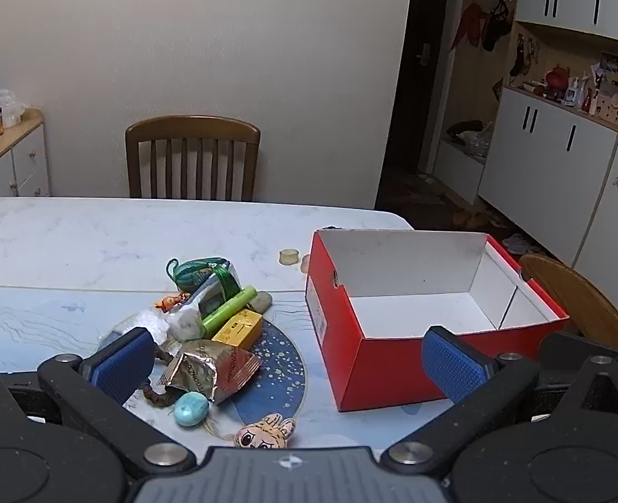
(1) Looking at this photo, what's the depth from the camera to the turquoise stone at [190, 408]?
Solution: Roughly 35.3cm from the viewpoint.
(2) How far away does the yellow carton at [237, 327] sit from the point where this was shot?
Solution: 44.5cm, roughly.
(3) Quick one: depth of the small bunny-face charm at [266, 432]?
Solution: 34.5cm.
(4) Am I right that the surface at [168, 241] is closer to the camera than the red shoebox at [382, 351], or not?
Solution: no
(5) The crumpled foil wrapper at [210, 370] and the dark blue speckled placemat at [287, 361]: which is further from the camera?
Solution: My answer is the dark blue speckled placemat.
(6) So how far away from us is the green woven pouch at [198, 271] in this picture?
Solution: Its depth is about 47.2cm.
